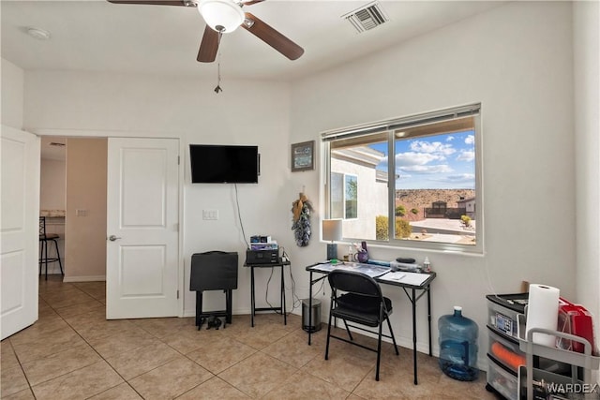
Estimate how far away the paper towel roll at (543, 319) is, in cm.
145.9
